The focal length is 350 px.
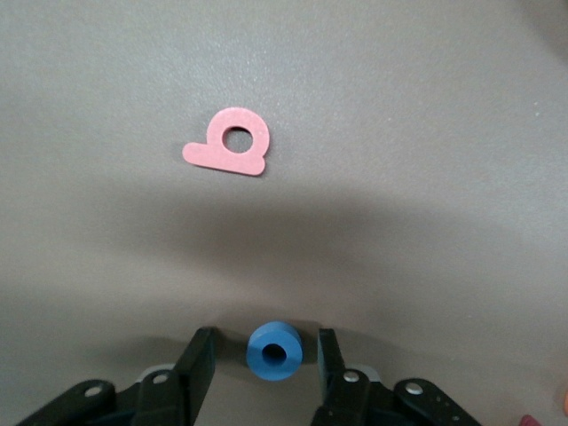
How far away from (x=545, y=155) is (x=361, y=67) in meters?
0.089

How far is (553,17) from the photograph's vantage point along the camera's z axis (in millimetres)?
138

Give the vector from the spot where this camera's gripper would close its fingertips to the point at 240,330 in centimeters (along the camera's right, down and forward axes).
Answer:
(-1.1, -1.1, -0.8)

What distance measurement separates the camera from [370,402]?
0.106 meters

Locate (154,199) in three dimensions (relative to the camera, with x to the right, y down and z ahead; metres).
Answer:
(-0.055, -0.007, 0.144)

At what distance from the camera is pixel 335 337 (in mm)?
149

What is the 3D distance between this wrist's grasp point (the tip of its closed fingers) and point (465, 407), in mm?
103

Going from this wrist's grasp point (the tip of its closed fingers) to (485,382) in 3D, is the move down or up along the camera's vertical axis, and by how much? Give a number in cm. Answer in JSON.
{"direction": "down", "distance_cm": 1.9}

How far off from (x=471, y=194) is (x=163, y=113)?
135 mm

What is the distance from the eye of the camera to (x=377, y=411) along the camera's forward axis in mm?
104

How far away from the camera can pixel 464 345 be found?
0.162m

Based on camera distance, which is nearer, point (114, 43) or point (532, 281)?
point (114, 43)

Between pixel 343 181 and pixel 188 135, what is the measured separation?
6.7 cm

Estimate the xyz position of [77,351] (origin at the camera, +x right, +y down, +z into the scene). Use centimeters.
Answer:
(-9.5, 6.1, 15.4)

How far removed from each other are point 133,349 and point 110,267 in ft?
0.129

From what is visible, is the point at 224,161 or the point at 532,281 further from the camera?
the point at 532,281

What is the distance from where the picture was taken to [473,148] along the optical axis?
0.478 feet

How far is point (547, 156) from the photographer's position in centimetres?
14.8

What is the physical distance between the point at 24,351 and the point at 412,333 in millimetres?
177

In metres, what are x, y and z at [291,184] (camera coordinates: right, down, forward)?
(0.002, -0.014, 0.145)

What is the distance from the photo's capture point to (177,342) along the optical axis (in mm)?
156

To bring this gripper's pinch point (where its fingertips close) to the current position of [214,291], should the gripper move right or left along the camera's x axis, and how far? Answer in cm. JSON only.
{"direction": "left", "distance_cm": 2.2}

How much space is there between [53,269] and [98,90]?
0.256ft

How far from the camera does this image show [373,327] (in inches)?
6.23
